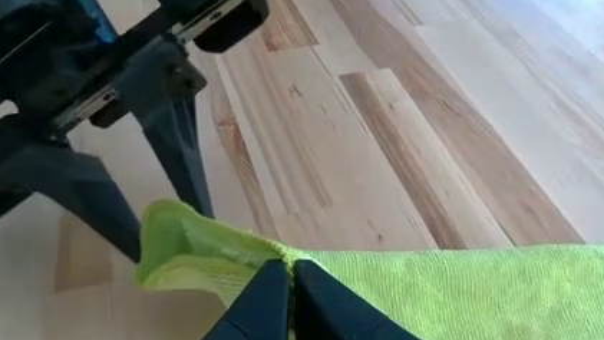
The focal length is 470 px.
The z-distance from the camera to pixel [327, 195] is 29.1 cm.
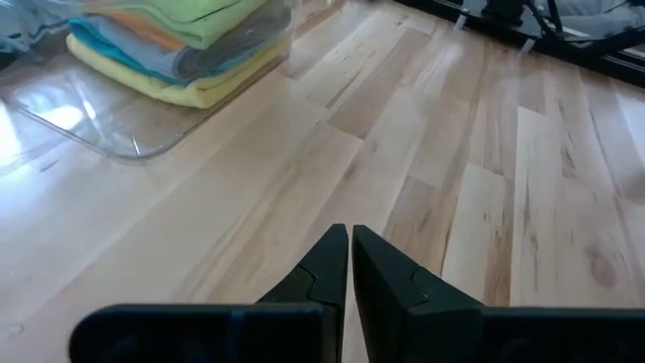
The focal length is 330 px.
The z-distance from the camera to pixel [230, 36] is 26.3 cm.
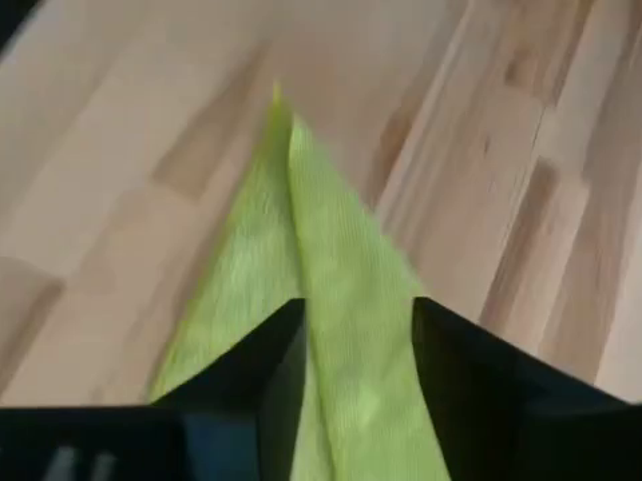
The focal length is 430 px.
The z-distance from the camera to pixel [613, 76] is 31.0 cm.
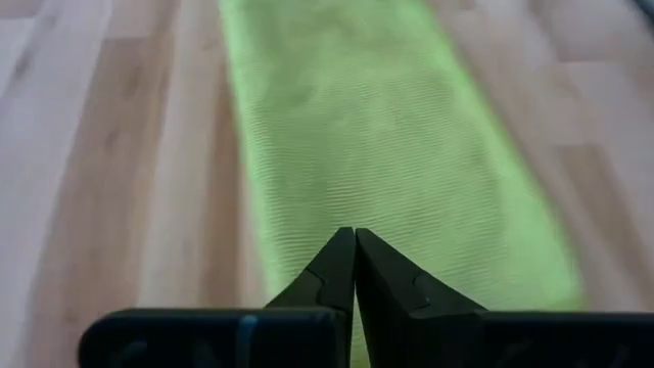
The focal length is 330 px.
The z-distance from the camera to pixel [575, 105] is 22.2 cm.
